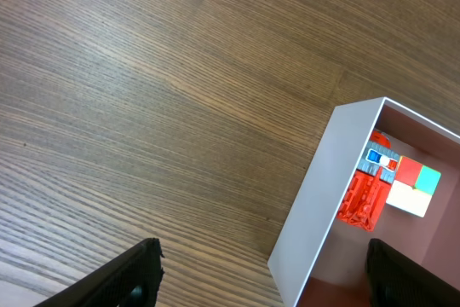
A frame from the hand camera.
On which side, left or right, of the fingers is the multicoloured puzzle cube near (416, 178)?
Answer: Right
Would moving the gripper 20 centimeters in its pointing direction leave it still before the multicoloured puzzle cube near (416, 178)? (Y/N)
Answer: N
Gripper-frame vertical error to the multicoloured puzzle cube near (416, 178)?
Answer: Down 6.8 centimeters
